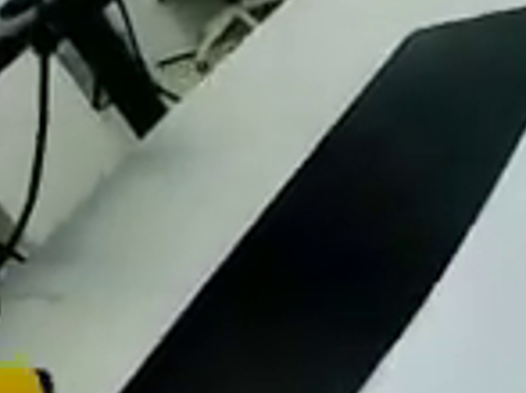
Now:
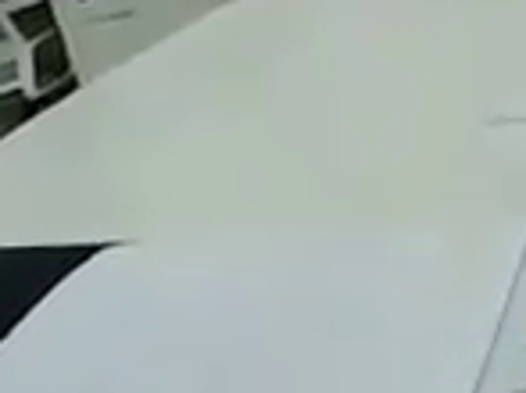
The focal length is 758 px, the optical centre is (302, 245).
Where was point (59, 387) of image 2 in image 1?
out of view
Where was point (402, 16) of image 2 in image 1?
out of view
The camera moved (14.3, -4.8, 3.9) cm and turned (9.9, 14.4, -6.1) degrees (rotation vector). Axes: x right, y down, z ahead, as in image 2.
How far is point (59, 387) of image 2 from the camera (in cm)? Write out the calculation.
In image 1: out of view, so can't triangulate
Estimated depth: about 23.5 cm
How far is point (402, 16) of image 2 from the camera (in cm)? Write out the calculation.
In image 1: out of view, so can't triangulate
Estimated depth: about 59.4 cm
